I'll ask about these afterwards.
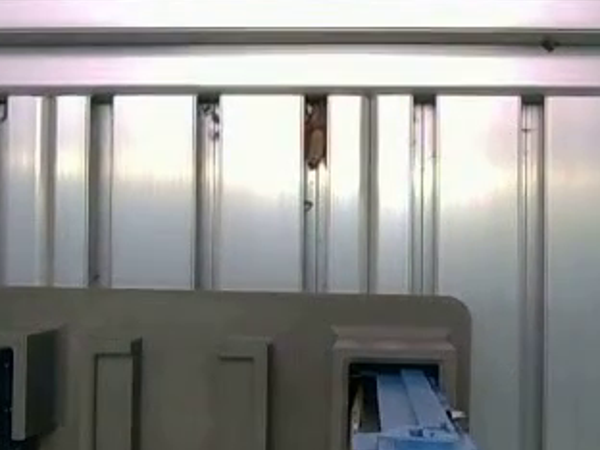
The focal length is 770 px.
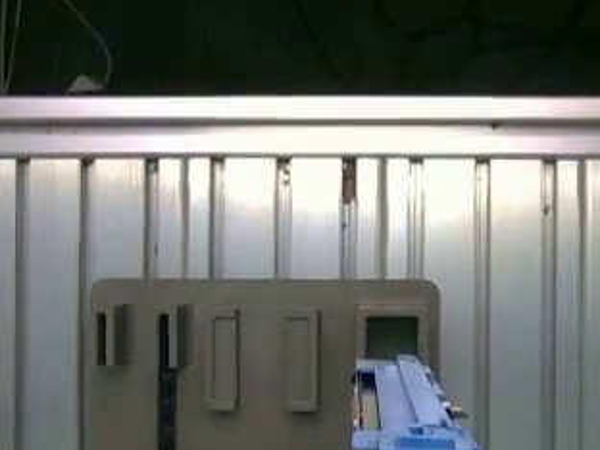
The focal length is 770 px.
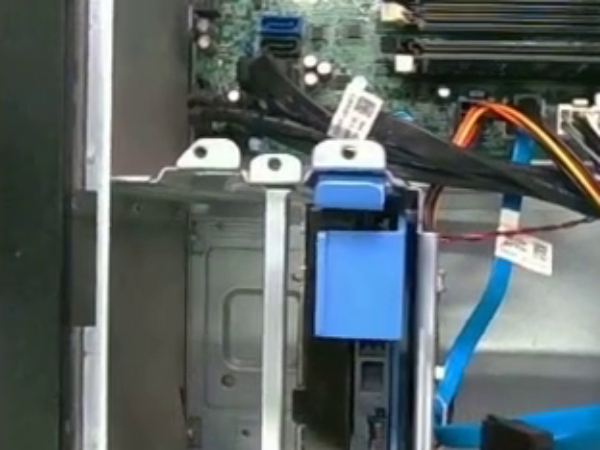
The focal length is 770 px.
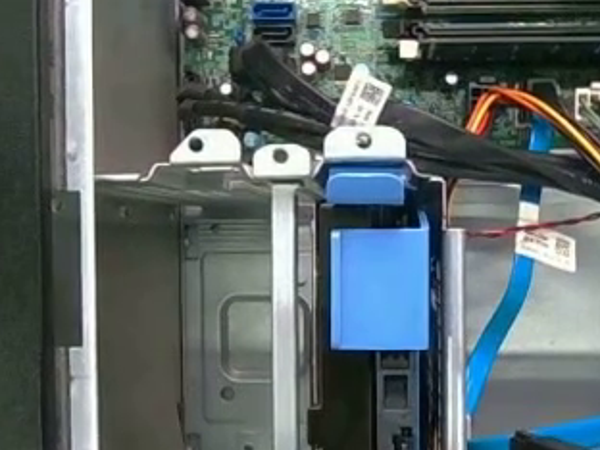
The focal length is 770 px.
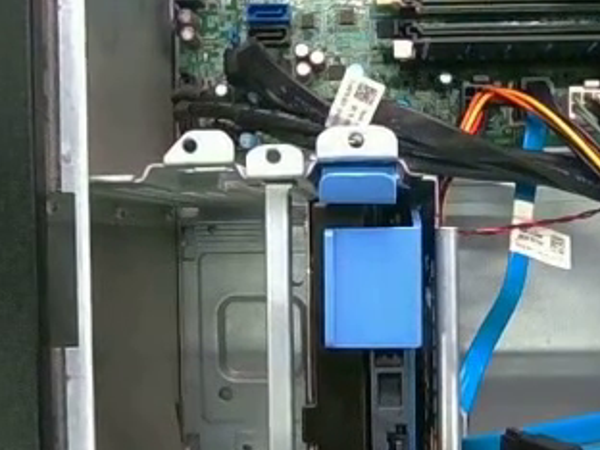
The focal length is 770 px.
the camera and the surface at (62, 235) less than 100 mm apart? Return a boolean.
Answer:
false
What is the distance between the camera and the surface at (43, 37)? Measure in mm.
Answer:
161
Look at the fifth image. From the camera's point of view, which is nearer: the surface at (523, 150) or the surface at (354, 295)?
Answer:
surface at (354, 295)
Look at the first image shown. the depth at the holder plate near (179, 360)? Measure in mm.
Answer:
276
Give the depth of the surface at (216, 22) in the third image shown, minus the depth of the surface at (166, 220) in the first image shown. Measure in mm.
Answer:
47
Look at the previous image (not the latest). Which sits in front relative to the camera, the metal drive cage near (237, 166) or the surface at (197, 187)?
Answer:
metal drive cage near (237, 166)
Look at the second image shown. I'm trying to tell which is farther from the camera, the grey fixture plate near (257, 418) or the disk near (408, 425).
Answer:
grey fixture plate
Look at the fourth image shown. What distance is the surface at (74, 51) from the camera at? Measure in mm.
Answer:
162
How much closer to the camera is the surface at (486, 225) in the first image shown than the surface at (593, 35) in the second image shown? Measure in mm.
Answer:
965
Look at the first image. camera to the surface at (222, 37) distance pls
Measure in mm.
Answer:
291
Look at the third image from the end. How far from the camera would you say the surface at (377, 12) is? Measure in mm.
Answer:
327
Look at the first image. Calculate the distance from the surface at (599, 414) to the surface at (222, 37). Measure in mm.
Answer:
198
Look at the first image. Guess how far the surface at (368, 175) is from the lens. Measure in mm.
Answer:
284
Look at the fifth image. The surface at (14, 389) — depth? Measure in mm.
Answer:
157
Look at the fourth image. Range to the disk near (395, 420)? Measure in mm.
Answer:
168
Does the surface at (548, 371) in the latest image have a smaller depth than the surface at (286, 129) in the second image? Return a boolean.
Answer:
true
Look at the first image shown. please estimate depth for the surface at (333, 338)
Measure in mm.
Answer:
270
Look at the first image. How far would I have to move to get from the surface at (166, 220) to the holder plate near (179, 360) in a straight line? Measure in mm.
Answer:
52
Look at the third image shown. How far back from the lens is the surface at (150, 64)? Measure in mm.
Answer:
274
